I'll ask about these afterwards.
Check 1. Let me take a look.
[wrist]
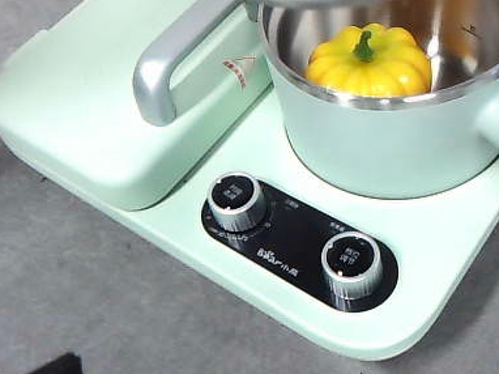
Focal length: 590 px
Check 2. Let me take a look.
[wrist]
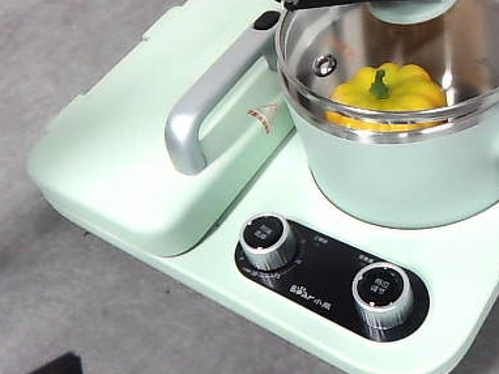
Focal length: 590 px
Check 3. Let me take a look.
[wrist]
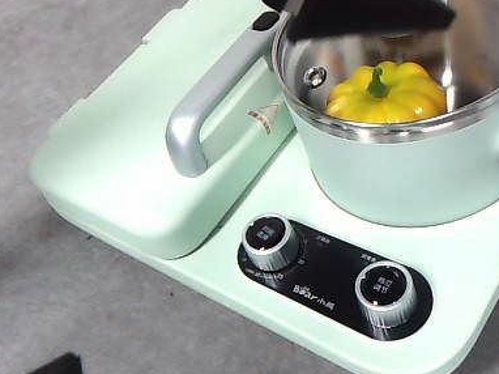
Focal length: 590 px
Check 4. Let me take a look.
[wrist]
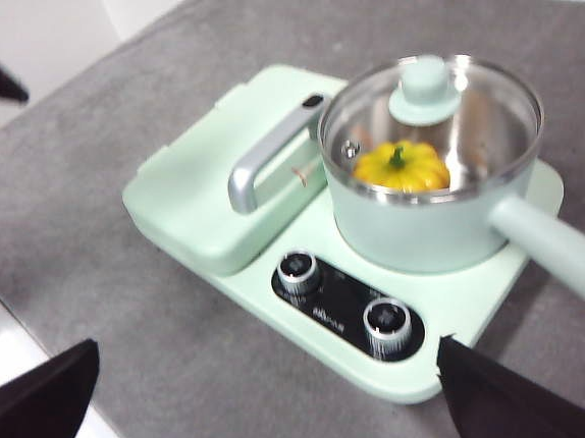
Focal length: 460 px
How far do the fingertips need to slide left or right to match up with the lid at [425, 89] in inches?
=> right: 4.2 inches
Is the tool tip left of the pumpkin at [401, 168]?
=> yes
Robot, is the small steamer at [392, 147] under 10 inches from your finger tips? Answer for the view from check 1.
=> yes
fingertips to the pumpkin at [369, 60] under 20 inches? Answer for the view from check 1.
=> yes
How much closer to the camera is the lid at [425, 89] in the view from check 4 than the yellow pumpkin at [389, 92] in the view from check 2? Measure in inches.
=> 2.5 inches
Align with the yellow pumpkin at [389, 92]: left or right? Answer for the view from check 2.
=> right
